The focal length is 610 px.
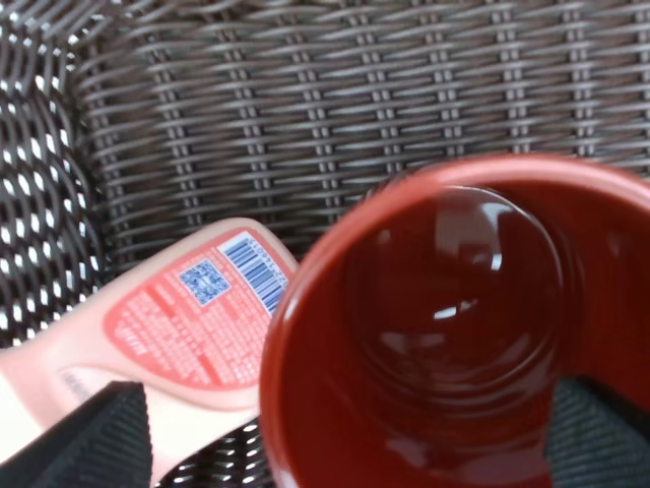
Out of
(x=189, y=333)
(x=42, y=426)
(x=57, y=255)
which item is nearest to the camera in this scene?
(x=42, y=426)

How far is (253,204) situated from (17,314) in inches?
3.00

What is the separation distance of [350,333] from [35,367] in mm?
93

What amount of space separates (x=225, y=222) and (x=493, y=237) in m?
0.083

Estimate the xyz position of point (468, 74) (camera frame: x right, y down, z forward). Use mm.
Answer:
(43, -53, 191)

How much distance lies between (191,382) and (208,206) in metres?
0.070

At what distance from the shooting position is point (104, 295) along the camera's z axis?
15.3 cm

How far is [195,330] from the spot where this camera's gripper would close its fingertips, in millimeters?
51

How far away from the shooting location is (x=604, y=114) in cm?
19.1

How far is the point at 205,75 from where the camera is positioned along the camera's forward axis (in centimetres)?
19.7

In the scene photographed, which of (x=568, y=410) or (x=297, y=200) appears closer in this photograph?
(x=568, y=410)

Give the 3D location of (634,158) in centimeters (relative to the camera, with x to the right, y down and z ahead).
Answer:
(9.4, -2.8, 19.3)

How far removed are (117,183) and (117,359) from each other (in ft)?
0.260

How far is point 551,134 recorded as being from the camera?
193 millimetres

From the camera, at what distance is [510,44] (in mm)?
188

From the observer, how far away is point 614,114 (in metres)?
0.191

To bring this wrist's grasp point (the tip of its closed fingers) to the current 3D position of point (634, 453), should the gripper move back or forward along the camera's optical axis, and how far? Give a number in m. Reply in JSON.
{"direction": "back", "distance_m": 0.032}

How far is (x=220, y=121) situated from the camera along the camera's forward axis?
199 mm

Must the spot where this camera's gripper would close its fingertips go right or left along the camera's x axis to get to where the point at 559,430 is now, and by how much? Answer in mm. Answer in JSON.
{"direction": "right", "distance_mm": 40}

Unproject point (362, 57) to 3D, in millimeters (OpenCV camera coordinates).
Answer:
(10, -59, 192)

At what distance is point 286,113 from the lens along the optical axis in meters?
0.197

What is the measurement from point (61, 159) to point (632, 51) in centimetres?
17.8

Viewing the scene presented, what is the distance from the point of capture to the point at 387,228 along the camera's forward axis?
19.7cm

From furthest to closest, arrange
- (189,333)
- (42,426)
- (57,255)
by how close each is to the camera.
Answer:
1. (57,255)
2. (189,333)
3. (42,426)

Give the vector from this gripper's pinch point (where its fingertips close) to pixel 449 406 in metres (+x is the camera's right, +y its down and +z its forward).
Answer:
(0.033, 0.018, 0.066)

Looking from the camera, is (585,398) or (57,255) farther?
(57,255)

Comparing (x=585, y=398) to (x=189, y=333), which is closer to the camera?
(x=585, y=398)
